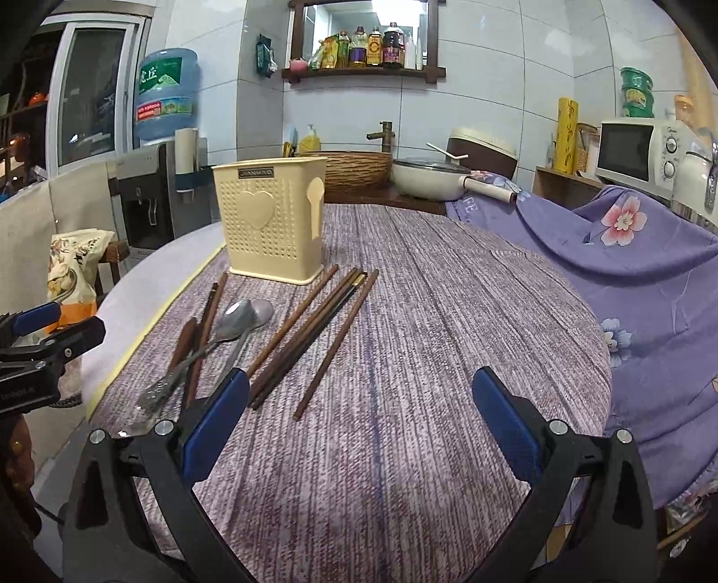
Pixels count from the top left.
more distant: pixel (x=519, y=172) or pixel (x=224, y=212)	Pixel (x=519, y=172)
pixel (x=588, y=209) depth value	60.3 centimetres
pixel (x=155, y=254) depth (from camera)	43.0 centimetres
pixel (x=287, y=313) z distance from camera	29.3 centimetres
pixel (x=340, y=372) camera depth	22.1 centimetres
